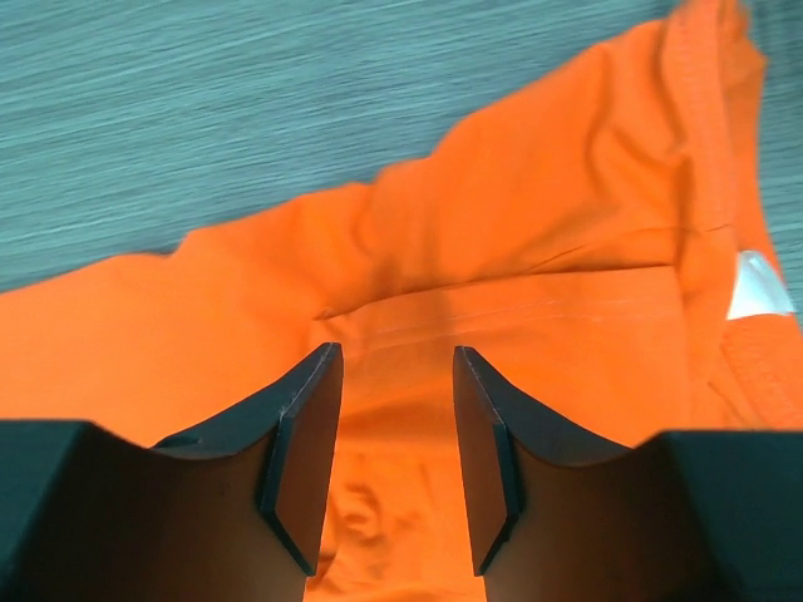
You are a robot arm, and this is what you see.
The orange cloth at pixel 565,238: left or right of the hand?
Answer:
right
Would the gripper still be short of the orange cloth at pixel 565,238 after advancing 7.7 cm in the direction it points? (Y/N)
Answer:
N
